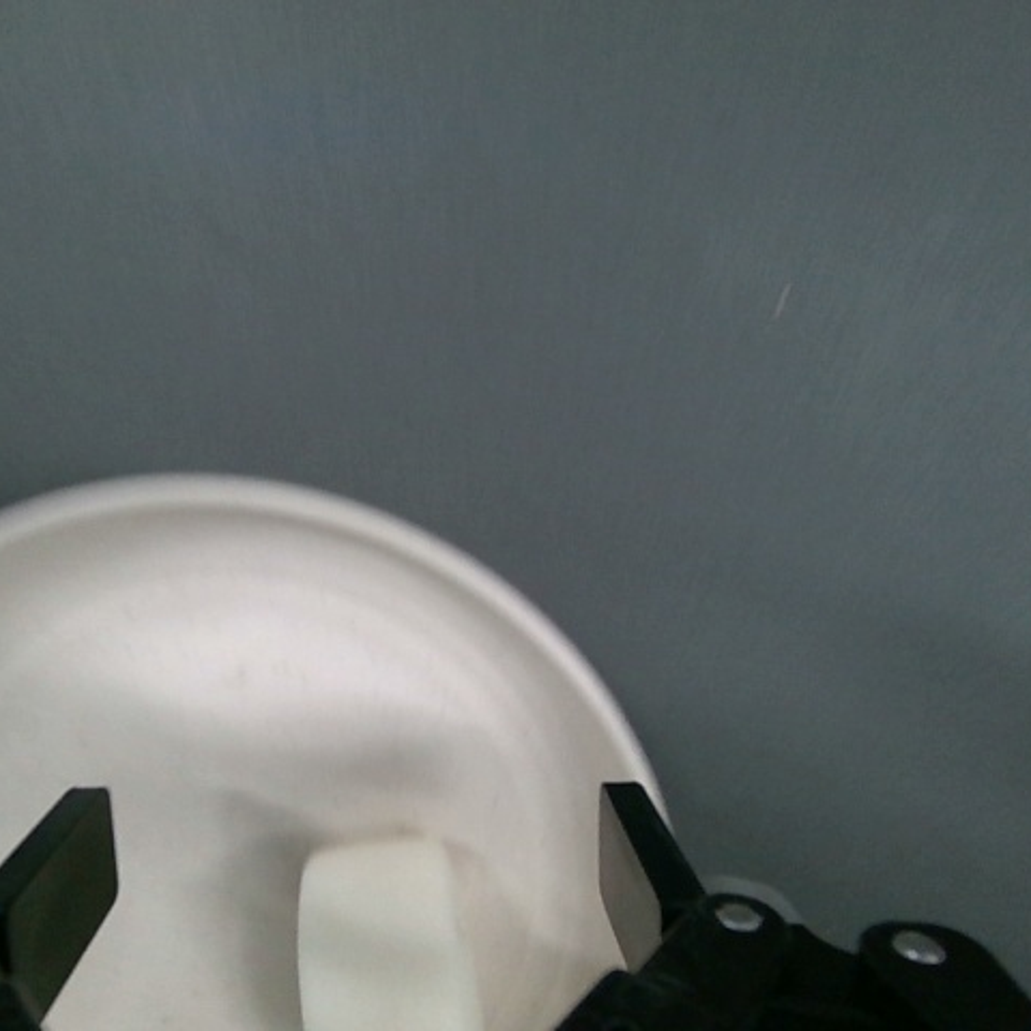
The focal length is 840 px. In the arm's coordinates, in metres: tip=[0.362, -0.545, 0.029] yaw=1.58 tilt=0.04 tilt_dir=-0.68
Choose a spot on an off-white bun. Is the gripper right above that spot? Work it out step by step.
Off-white bun: at (385, 935)
Going straight down, the gripper lands at: (371, 778)
Error right in the picture ≈ 0.004 m
Error up in the picture ≈ -0.027 m
Picture right, in the arm's axes = (cos(yaw), sin(yaw)) = (cos(1.58), sin(1.58)) = (-0.009, 1.000)
Picture up, in the arm's axes = (-sin(yaw), cos(yaw)) = (-1.000, -0.009)
Move = error right · picture right + error up · picture up = 0.004 · (-0.009, 1.000) + (-0.027) · (-1.000, -0.009) = (0.027, 0.004) m
Goal = tip + move = (0.362, -0.545) + (0.027, 0.004) = (0.389, -0.541) m
Distance to move = √(0.027² + 0.004²) = 0.027 m
Lined up (within 0.02 m)? 0.027 ≥ 0.02, so no
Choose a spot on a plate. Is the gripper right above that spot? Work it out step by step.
Plate: at (147, 645)
Going straight down, the gripper lands at: (371, 778)
Error right in the picture ≈ -0.050 m
Error up in the picture ≈ 0.032 m
Picture right, in the arm's axes = (cos(yaw), sin(yaw)) = (cos(1.58), sin(1.58)) = (-0.009, 1.000)
Picture up, in the arm's axes = (-sin(yaw), cos(yaw)) = (-1.000, -0.009)
Move = error right · picture right + error up · picture up = -0.050 · (-0.009, 1.000) + 0.032 · (-1.000, -0.009) = (-0.032, -0.050) m
Goal = tip + move = (0.362, -0.545) + (-0.032, -0.050) = (0.330, -0.595) m
Distance to move = √((-0.032)² + (-0.050)²) = 0.059 m
Lined up (within 0.02 m)? 0.059 ≥ 0.02, so no
